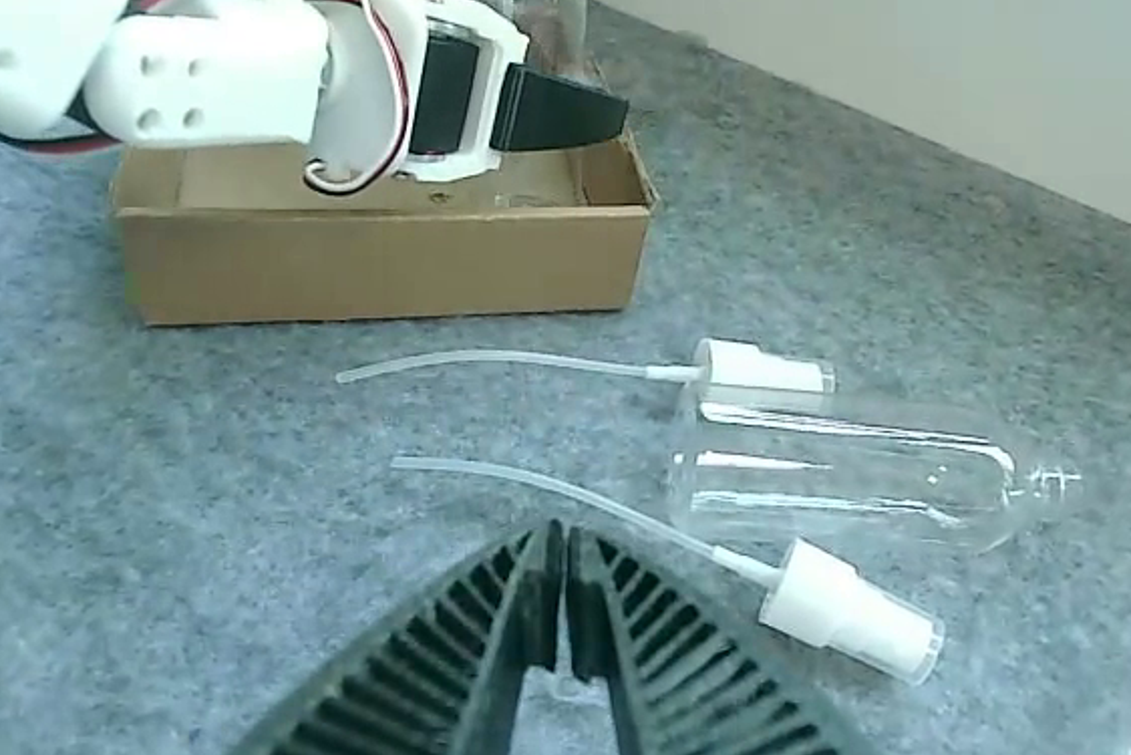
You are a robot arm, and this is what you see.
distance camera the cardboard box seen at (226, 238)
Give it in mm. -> 251 mm
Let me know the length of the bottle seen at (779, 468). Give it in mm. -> 130 mm
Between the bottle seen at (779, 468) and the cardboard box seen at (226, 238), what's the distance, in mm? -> 170 mm
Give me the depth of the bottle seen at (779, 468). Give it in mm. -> 269 mm
